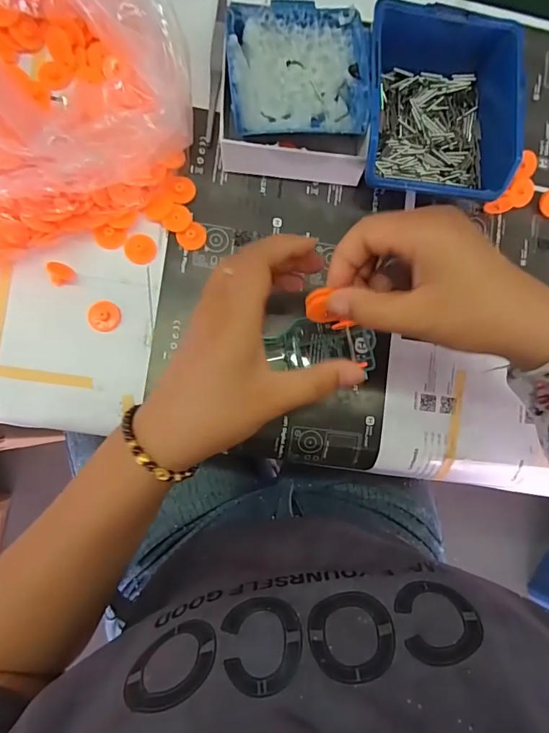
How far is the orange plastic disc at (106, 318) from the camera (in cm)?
32.3
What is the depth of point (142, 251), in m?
0.327
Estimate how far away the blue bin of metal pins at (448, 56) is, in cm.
33.4
